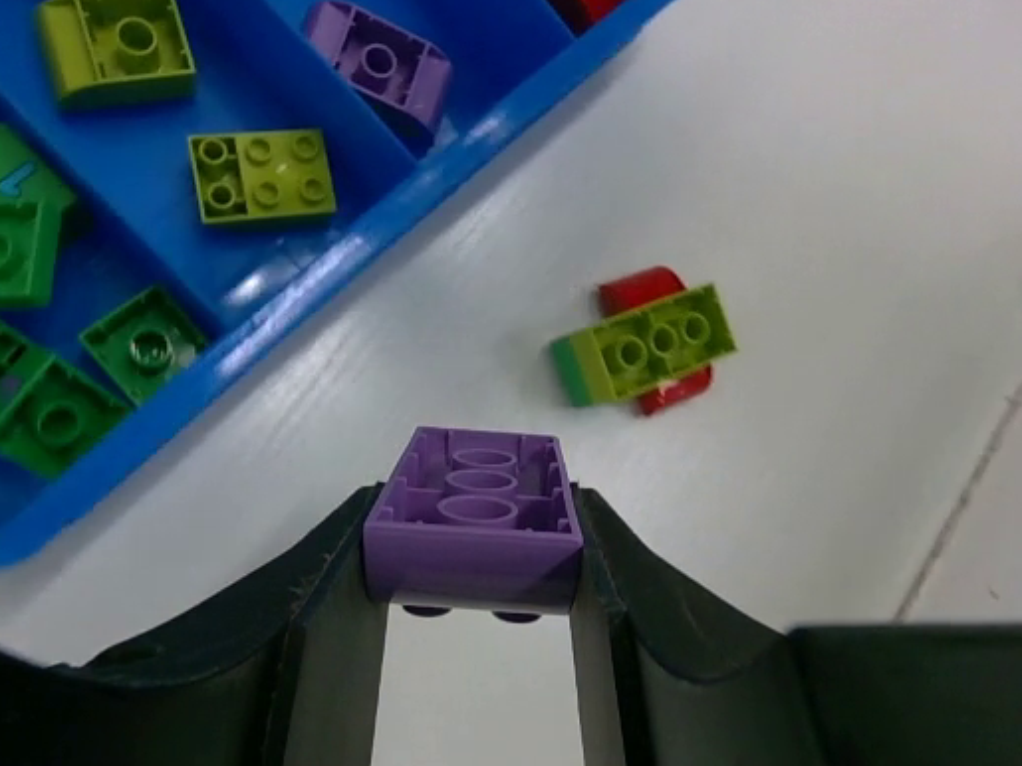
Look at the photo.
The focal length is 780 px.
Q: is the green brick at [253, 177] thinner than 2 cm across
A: No.
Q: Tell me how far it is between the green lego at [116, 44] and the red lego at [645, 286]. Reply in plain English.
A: Straight line: 21.9 cm.
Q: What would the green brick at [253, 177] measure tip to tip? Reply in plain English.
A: around 4.8 cm
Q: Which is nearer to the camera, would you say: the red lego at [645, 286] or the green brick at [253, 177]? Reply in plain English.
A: That would be the green brick.
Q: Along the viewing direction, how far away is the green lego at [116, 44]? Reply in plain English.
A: Depth: 26.4 cm.
